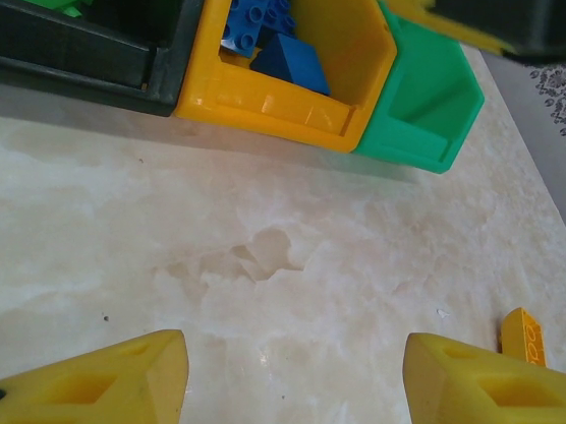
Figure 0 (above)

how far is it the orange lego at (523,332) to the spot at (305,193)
approx 0.217 m
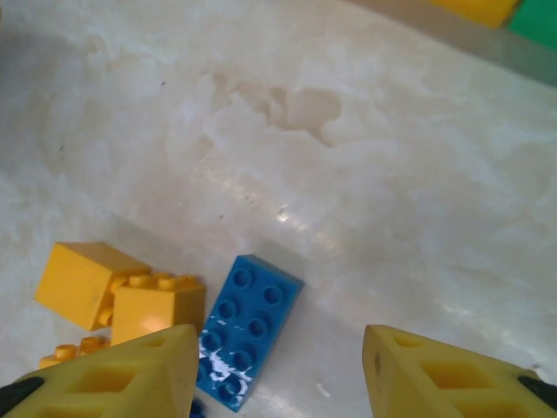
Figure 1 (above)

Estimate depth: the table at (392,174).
It's roughly 0.164 m from the lens.
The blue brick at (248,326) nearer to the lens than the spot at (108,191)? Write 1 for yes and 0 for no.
1
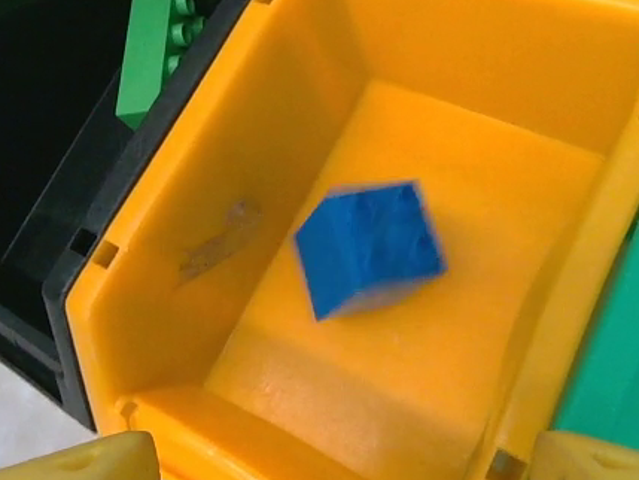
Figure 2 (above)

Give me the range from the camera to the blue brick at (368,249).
The blue brick at (368,249) sits about 0.176 m away.
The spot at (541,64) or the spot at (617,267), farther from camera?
It would be the spot at (541,64).
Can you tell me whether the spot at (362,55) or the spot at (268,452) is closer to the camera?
The spot at (268,452) is in front.
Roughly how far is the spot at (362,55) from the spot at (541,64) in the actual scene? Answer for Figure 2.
Around 0.071 m.
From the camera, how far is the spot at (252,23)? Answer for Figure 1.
About 0.190 m from the camera.
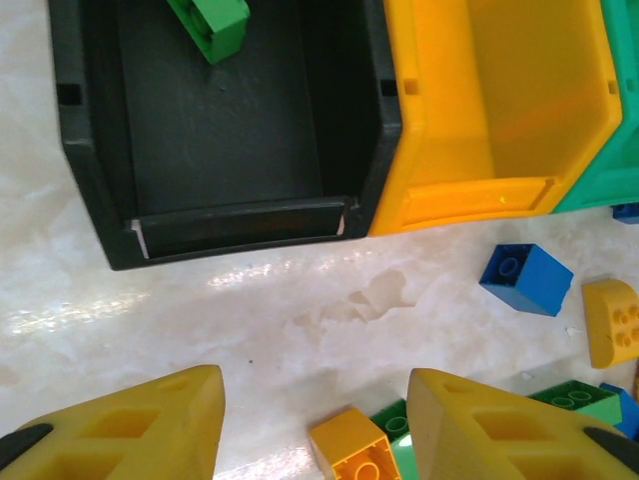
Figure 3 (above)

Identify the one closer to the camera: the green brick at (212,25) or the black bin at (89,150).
It's the black bin.
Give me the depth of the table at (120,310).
Estimated at 0.199 m.
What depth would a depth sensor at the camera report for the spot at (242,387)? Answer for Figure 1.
The camera is 0.155 m from the spot at (242,387).
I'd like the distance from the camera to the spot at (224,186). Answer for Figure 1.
Somewhere near 0.185 m.
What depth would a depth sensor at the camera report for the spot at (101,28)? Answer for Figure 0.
Depth: 0.149 m.
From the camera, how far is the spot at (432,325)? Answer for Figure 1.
I'd say 0.153 m.
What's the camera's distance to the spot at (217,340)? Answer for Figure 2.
Close to 0.220 m.
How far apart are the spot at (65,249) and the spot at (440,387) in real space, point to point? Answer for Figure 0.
I'd say 0.140 m.
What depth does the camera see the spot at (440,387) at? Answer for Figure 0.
It's about 0.073 m away.
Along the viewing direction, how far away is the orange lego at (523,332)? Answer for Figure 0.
Around 0.315 m.
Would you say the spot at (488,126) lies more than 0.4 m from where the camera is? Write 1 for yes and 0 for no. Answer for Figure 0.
1
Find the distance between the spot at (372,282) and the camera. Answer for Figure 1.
Somewhere near 0.161 m.
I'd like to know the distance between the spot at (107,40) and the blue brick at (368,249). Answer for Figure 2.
Best guess: 0.176 m.
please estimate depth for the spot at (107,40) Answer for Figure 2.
Roughly 0.273 m.
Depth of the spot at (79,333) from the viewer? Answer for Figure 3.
Approximately 0.193 m.
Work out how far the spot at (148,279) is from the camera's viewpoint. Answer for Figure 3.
0.203 m or so.
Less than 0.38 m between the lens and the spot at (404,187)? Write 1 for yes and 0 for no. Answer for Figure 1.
1
